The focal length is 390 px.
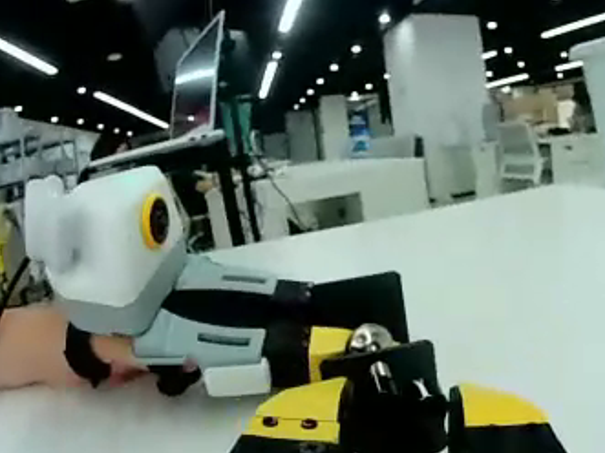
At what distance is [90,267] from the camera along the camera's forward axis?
0.161 meters

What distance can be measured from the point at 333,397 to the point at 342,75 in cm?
529.8

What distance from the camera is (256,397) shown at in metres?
0.202

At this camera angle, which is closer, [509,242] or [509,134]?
[509,242]

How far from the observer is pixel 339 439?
7.9 centimetres

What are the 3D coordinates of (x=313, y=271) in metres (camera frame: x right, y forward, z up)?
(0.011, 0.415, -0.048)

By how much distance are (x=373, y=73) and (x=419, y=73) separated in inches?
31.47

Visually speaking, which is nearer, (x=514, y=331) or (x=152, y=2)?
(x=514, y=331)

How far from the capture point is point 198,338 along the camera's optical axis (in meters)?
0.179

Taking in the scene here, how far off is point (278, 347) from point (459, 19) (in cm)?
528.0

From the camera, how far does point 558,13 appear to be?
3597 mm

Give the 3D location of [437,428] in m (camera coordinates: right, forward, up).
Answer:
(0.039, 0.107, -0.066)

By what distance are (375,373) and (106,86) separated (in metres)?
5.700

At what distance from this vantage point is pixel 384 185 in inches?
79.69

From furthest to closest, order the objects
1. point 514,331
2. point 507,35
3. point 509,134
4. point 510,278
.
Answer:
point 507,35 > point 509,134 > point 510,278 > point 514,331

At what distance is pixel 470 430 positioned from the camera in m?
0.071

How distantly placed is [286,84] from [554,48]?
12.131 feet

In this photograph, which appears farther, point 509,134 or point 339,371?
point 509,134

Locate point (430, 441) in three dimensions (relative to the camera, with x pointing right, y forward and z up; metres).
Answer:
(0.037, 0.108, -0.071)

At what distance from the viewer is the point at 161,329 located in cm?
17.8

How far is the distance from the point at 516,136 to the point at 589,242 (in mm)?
2895

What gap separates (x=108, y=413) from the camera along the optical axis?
19.6 cm

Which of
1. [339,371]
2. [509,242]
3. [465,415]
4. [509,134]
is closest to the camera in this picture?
[465,415]
